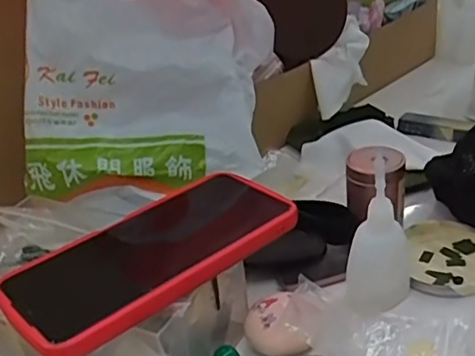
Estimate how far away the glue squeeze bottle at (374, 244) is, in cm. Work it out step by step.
Opposite edges: (378, 155), (377, 313)
True size ≈ 10.2 cm
Size in pixels = sqrt((378 - 377)^2 + (313 - 155)^2) = 158 px
Focal length ≈ 590 px
Distance from the camera = focal length * true size / size in pixels = 590 * 10.2 / 158 = 38.1 cm
